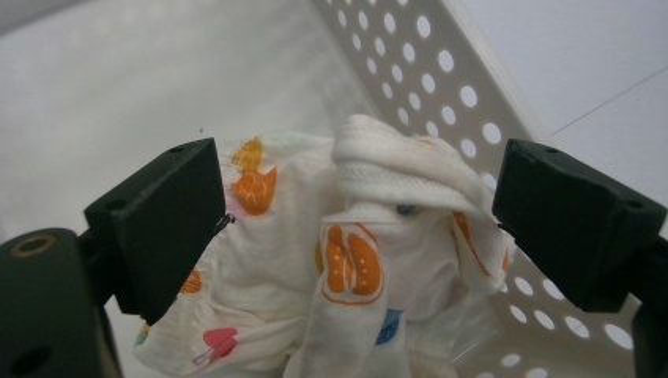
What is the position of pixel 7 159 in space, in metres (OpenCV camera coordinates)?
(-0.162, -0.015, 0.168)

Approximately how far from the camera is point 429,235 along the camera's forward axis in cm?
12.1

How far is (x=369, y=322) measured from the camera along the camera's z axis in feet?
0.37

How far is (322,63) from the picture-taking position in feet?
0.62

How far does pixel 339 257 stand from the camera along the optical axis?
0.11m

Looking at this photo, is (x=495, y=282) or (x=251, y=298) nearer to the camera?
(x=495, y=282)

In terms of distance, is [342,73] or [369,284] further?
[342,73]

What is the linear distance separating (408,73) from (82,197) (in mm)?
167

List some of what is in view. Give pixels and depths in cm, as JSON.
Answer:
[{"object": "crumpled printed cloth", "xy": [347, 268], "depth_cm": 10.8}]

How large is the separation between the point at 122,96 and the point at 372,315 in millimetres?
167

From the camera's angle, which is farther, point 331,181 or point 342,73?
point 342,73

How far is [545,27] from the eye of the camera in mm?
207

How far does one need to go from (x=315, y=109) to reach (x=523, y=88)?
0.12 metres

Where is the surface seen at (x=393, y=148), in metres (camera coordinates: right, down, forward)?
(0.017, -0.012, 0.100)

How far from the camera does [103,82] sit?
17.9cm

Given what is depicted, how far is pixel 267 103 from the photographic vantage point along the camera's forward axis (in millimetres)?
182

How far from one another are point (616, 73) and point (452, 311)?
0.18 metres

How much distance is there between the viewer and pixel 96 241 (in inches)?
2.55
